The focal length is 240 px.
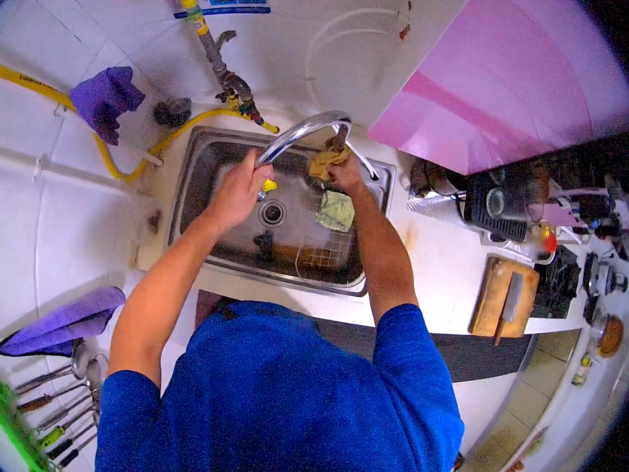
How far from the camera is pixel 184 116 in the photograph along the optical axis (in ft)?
2.085

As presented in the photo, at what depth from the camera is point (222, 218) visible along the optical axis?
0.352 m

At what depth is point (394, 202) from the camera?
743mm

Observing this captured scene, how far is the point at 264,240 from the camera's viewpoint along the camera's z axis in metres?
0.902

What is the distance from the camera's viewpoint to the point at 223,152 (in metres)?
0.740

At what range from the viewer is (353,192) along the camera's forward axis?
56.9 cm

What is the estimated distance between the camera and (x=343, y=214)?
81.3cm

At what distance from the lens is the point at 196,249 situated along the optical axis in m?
0.332

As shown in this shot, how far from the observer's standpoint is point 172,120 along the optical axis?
62.9cm
